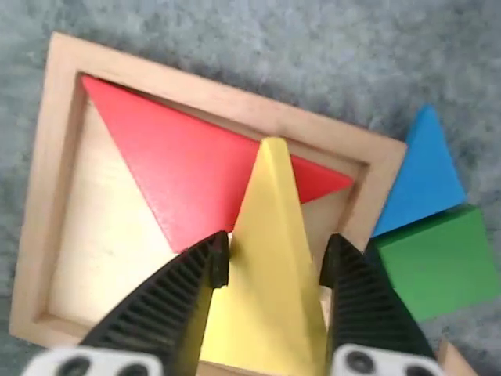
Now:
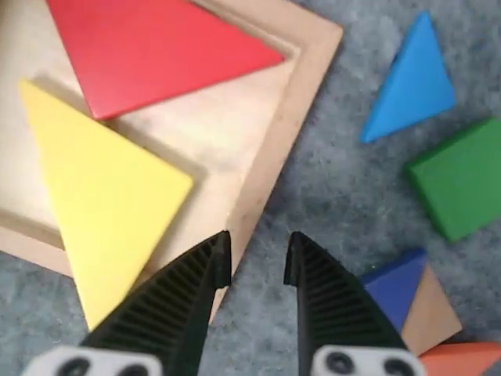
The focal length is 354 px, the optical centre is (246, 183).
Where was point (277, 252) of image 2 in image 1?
hidden
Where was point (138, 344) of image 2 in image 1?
on the gripper
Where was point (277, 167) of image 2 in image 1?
hidden
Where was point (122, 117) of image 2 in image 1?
hidden
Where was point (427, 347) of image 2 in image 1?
out of view
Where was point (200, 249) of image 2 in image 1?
on the gripper
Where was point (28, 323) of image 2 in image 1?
out of view
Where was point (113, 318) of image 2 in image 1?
on the gripper
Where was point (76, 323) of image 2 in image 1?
out of view
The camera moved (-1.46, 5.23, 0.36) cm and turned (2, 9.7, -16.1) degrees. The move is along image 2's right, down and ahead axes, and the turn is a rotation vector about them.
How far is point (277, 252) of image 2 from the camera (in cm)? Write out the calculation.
Match in image 1: hidden, so can't triangulate
Depth ≈ 14.5 cm
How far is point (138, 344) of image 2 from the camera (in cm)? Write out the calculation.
Match in image 1: it moves with the camera, so can't triangulate
Depth ≈ 7.8 cm
